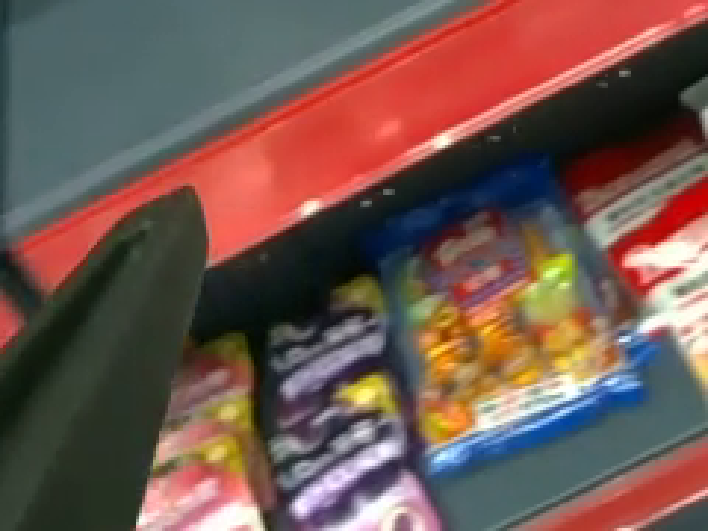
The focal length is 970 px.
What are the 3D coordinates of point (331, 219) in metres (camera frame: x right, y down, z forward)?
(-0.015, -0.037, 0.821)

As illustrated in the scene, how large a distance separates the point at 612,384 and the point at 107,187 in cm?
41.3

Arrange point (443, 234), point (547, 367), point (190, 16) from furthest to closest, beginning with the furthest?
1. point (443, 234)
2. point (547, 367)
3. point (190, 16)

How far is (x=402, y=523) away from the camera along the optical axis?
69.7 cm

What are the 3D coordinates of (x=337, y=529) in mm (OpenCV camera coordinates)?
(-9, 193, 717)

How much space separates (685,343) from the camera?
0.668 metres

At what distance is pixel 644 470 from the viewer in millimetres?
652

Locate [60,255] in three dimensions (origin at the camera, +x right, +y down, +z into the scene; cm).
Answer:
(-10.6, -0.3, 38.1)

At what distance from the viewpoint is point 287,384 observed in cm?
81.6

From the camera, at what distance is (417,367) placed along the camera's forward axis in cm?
74.1

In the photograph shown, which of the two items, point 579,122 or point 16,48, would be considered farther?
point 579,122

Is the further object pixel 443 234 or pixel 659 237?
pixel 443 234

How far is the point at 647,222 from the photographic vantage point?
2.344 feet

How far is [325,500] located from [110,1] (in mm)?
413

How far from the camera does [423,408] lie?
719mm

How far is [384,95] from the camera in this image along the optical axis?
0.356 meters

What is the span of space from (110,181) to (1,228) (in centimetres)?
4.8

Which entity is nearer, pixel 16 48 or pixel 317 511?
pixel 16 48

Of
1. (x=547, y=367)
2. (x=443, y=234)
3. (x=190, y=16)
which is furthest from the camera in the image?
(x=443, y=234)

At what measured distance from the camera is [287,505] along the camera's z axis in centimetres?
75.5

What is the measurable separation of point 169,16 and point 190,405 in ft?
1.535

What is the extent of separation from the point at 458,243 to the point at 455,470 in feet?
0.599

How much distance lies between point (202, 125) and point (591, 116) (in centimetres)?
51.5
